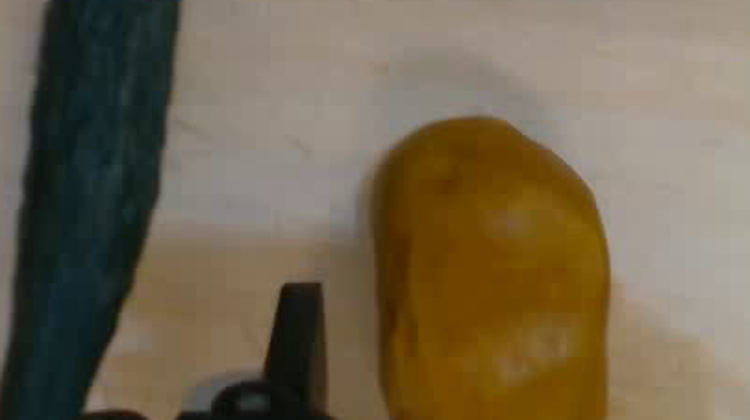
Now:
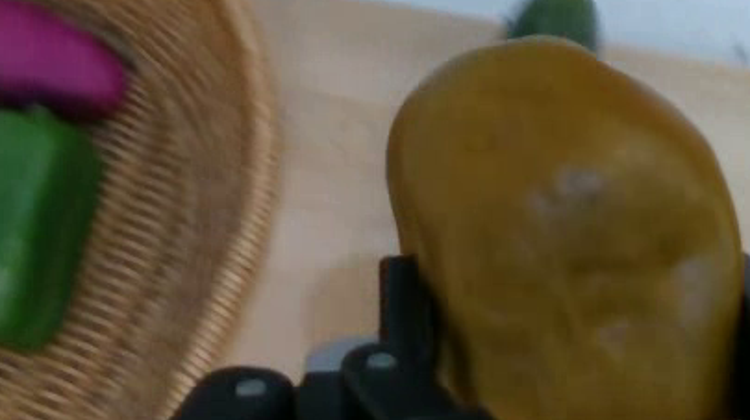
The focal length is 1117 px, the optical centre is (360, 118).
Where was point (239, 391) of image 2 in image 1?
on the gripper
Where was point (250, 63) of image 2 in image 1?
out of view
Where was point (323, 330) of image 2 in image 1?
out of view
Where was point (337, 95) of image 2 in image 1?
out of view
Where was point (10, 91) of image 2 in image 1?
out of view
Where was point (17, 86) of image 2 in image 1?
out of view
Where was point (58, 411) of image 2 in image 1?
out of view
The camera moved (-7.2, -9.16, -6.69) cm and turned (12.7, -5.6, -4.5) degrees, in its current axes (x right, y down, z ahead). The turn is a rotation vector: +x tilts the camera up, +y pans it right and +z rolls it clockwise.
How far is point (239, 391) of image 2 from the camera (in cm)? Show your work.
In image 1: it moves with the camera, so can't triangulate
Depth ≈ 13.3 cm
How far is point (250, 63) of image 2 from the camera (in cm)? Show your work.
In image 1: out of view, so can't triangulate
Depth ≈ 39.4 cm
